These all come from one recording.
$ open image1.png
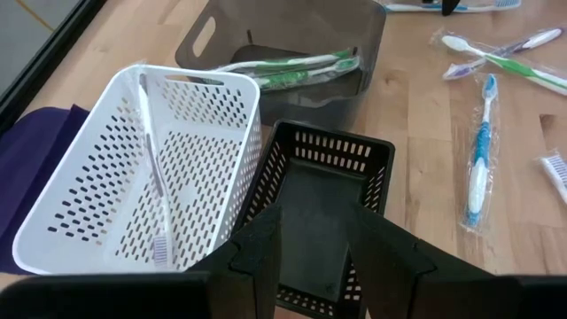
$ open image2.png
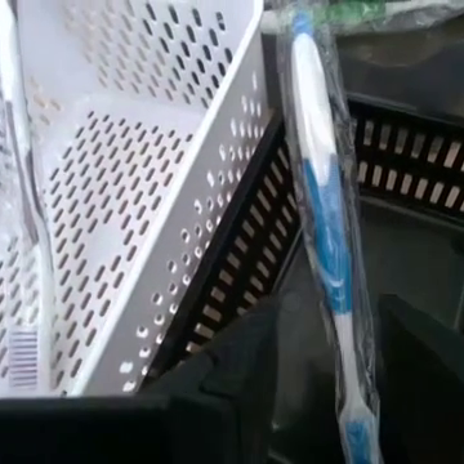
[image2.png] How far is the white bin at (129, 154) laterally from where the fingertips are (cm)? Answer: The sideways correction needed to align the end effector with the white bin at (129, 154) is 9.7 centimeters left.
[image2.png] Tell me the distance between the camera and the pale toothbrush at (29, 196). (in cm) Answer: The estimated depth of the pale toothbrush at (29, 196) from the camera is 17.6 centimeters.
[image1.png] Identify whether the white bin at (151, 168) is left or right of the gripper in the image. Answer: Compared with the jaws, the white bin at (151, 168) is off to the left.
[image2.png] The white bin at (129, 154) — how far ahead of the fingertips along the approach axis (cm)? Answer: The forward distance from the fingertips along the approach axis to the white bin at (129, 154) is 13.2 centimeters.
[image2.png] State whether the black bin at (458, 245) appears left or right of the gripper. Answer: The lateral correction needed for the black bin at (458, 245) is to the right.
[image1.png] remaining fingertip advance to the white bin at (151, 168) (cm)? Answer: The remaining forward travel before the fingers are even with the white bin at (151, 168) is 15.4 centimeters.
